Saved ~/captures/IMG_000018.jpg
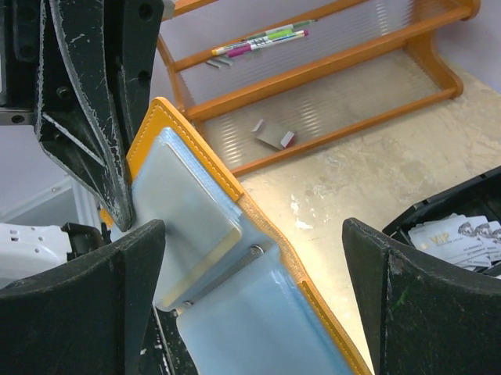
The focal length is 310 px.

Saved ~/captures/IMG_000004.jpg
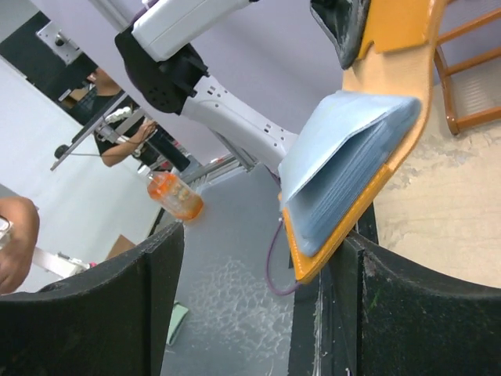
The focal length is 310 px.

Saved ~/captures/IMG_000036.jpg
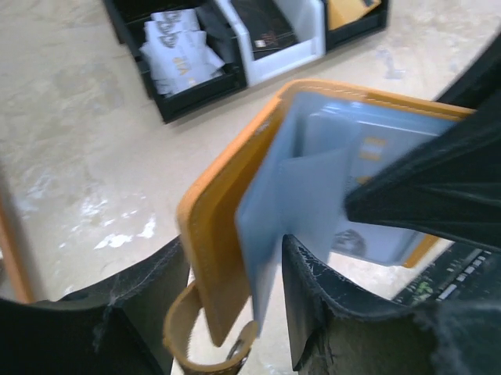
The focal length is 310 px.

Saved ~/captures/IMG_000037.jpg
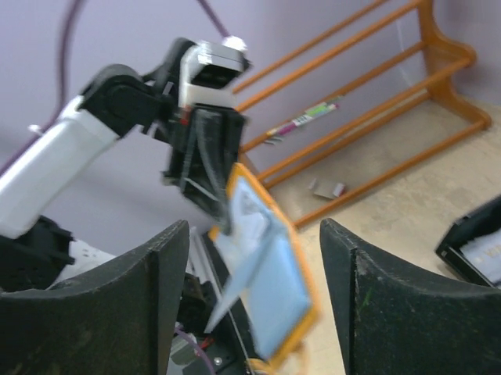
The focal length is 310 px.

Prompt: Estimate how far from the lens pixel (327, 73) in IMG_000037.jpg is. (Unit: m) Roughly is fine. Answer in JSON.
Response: {"result_m": 0.73}

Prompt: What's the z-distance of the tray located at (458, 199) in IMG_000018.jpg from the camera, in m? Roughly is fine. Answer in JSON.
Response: {"result_m": 0.44}

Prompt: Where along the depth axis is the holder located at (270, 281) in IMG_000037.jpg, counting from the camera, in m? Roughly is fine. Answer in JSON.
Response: {"result_m": 0.24}

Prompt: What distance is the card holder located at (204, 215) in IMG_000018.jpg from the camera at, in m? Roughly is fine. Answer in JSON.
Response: {"result_m": 0.13}

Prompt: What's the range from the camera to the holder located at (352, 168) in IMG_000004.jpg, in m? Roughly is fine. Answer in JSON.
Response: {"result_m": 0.12}

